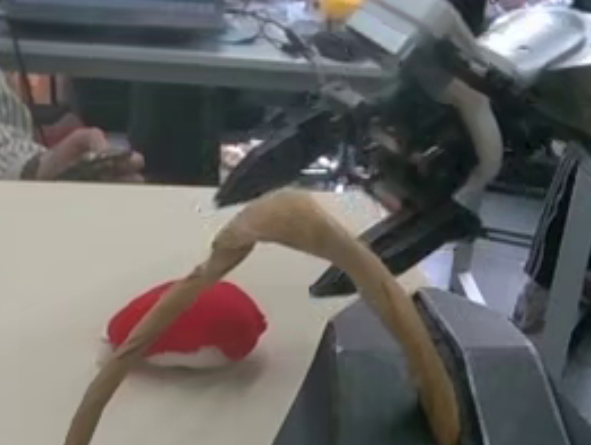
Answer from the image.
point [544, 77] distance from viewpoint:
39.2 cm
point [391, 96] distance from viewpoint:
38.2 cm
point [504, 129] distance from viewpoint:
39.0 cm
